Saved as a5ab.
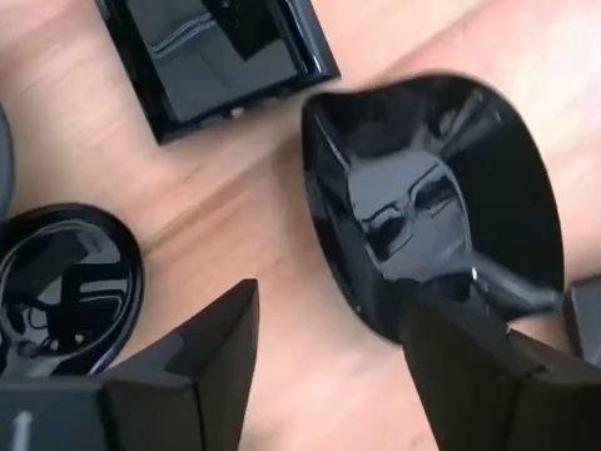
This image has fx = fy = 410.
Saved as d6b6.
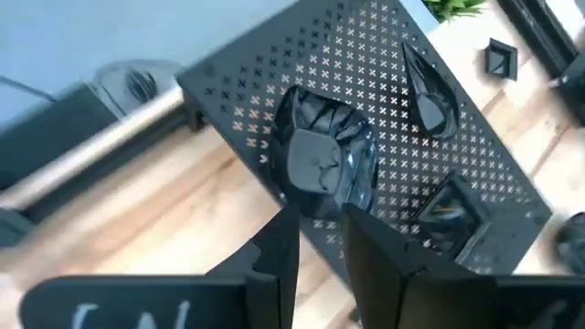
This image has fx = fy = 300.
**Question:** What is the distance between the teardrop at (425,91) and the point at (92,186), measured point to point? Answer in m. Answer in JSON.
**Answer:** {"value_m": 0.338}

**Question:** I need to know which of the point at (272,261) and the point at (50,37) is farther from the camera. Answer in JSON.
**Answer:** {"value": "point at (50,37)"}

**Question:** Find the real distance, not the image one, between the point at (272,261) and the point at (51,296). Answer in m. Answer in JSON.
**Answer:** {"value_m": 0.038}

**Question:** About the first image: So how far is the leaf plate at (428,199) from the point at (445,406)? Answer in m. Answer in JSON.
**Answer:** {"value_m": 0.065}

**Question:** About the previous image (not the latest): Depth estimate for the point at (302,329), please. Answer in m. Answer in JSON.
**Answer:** {"value_m": 0.145}

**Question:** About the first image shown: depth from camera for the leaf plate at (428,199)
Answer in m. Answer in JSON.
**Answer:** {"value_m": 0.127}

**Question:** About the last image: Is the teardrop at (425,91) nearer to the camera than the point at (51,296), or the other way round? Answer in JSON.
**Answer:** {"value": "point at (51,296)"}

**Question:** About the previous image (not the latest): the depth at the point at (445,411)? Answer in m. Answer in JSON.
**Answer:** {"value_m": 0.079}

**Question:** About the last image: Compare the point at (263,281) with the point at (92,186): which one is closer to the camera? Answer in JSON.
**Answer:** {"value": "point at (263,281)"}

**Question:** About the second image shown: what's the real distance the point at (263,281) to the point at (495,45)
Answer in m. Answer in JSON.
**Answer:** {"value_m": 0.600}

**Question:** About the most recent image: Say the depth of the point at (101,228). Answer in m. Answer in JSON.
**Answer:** {"value_m": 0.302}

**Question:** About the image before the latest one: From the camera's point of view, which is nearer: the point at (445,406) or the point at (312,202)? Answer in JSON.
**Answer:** {"value": "point at (445,406)"}

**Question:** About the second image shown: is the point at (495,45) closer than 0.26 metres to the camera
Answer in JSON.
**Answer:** {"value": false}

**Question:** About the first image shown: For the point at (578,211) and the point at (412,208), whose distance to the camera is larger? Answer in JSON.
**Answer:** {"value": "point at (578,211)"}

